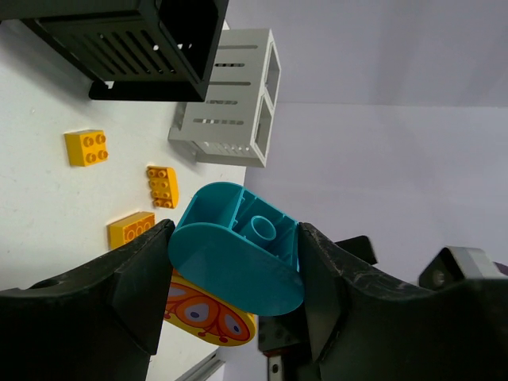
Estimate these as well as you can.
<question>Give me the depth of the yellow square lego at pixel [87, 150]. Answer in millimetres.</question>
<answer>Approximately 301 mm.</answer>
<question>Width across the yellow square lego at pixel [87, 150], please. Answer in millimetres.</question>
<answer>Approximately 35 mm.</answer>
<question>Let me know the depth of the orange plate lego at pixel [196, 311]. Answer in millimetres.</question>
<answer>Approximately 149 mm.</answer>
<question>If you measured straight from the orange plate lego at pixel [196, 311] to the yellow square lego at pixel [87, 150] with a ruler, what would you get (millimetres)?</question>
<answer>Approximately 224 mm.</answer>
